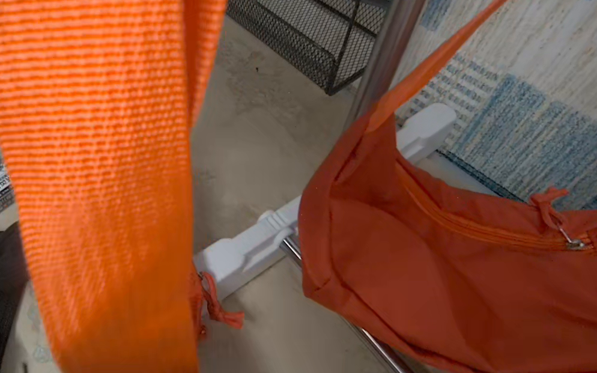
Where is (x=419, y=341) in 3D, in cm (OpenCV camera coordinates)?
(7.6, 9.8, 30.9)

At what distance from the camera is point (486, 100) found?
1.754ft

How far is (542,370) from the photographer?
1.105 ft

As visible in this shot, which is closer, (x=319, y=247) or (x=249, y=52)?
(x=319, y=247)

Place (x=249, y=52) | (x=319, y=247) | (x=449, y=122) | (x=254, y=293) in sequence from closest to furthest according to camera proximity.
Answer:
(x=319, y=247) → (x=254, y=293) → (x=449, y=122) → (x=249, y=52)

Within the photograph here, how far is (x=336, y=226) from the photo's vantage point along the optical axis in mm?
275

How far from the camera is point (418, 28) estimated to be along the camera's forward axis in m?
0.543

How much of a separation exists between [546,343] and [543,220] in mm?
84

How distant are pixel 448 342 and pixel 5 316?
0.348 meters

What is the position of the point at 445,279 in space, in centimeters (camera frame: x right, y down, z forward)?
(9.4, 5.9, 31.4)

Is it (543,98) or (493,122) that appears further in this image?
(493,122)

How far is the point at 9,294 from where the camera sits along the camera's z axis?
310 mm

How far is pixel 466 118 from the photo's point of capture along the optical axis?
0.559m

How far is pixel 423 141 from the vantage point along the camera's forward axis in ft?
1.686

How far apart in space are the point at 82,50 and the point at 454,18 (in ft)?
1.673

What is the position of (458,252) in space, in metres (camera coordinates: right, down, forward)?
(0.112, 0.046, 0.348)

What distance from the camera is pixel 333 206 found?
0.269 m

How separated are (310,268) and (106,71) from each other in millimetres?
218

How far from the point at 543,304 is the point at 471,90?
0.865 ft

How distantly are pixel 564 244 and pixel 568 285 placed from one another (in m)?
0.032

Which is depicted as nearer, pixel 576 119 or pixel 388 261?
pixel 388 261

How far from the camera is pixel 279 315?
0.385 metres

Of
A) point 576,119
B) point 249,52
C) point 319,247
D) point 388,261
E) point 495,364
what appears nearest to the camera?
point 319,247
